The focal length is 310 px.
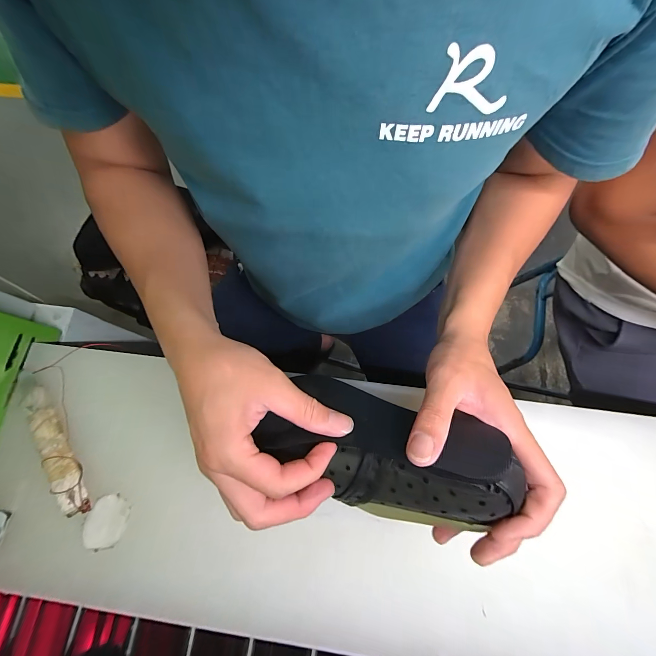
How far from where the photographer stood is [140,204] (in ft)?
0.969

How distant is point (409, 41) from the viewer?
0.499 feet

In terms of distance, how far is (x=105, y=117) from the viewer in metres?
0.246

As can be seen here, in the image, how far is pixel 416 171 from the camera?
0.210 metres

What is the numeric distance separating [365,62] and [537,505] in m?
0.287

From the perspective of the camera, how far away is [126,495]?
1.012 feet

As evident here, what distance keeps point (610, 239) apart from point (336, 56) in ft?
1.247

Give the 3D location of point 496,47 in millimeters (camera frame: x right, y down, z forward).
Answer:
(84, -140, 154)

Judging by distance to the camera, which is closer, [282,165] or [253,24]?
[253,24]

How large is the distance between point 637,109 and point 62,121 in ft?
1.367

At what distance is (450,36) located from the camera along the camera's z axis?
0.493 feet

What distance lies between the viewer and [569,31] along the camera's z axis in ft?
0.504

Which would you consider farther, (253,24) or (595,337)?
(595,337)

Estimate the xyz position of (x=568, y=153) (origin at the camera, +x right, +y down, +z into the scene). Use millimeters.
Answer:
(192, -139, 245)

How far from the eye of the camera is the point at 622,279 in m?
0.441

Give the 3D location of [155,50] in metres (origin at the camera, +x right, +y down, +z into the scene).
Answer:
(-0.097, -0.156, 0.173)

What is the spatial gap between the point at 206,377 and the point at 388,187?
0.188m

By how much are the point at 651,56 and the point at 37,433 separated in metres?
0.568

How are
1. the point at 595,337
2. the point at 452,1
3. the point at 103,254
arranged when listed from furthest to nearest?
the point at 103,254
the point at 595,337
the point at 452,1

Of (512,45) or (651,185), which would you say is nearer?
(512,45)

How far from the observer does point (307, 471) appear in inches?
8.56

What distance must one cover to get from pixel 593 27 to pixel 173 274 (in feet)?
1.020

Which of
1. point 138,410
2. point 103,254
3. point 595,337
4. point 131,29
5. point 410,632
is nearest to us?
point 131,29
